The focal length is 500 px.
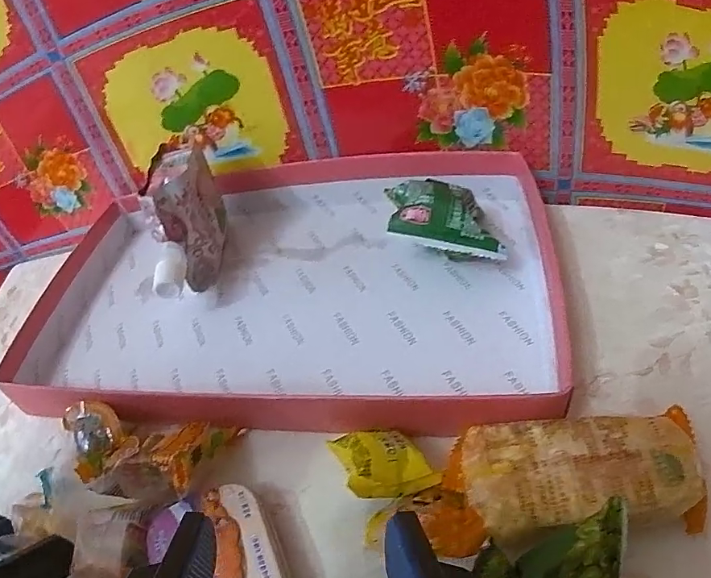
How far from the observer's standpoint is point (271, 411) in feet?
0.595

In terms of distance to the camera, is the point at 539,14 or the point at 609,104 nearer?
the point at 539,14

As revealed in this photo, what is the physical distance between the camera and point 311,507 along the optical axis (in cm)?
17.0

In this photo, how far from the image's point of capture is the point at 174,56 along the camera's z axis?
25.9 cm

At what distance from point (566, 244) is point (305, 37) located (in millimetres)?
180

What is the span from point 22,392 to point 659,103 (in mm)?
384

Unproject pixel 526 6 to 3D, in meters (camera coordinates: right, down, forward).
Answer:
(0.090, -0.151, 0.219)

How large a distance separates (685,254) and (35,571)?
0.348 metres

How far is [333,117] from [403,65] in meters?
0.052

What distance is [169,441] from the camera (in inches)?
6.89

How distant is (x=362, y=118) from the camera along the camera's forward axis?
28.1 cm

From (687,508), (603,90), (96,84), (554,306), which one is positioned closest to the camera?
(687,508)

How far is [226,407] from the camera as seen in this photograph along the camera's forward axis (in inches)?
7.24

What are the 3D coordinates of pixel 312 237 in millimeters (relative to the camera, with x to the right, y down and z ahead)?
(-25, -31, 294)

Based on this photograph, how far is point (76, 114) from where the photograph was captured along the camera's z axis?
284 mm

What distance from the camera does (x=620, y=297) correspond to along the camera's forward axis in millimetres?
223

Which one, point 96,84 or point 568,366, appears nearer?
point 568,366

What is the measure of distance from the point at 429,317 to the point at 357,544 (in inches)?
4.37

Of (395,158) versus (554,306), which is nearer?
(554,306)

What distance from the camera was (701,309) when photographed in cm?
20.6

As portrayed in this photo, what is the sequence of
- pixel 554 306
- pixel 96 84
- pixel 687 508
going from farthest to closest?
pixel 96 84, pixel 554 306, pixel 687 508

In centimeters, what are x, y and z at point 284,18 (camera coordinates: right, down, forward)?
(-3.3, -15.1, 24.1)
